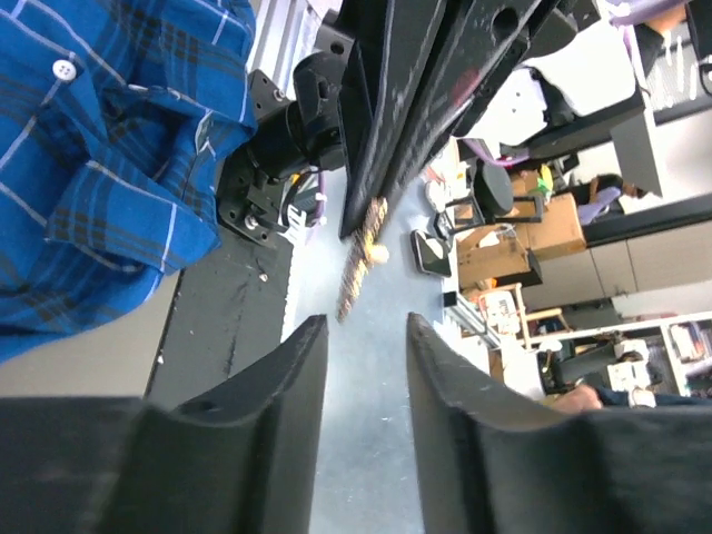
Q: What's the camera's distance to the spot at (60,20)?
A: ~28.5 centimetres
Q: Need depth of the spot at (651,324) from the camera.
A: ~326.8 centimetres
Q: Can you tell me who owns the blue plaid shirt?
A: No, I can't tell who owns it from this photo.
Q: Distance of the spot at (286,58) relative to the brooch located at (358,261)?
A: ~48.6 centimetres
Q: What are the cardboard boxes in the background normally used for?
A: They are normally used for storing, packing or shipping things.
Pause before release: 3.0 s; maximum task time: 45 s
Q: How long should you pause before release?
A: 3.0 s
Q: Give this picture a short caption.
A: Black robot gripper fingers near a glittery gold item and a blue plaid garment in a cluttered workspace.
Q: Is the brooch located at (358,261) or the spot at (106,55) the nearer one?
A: The brooch located at (358,261)
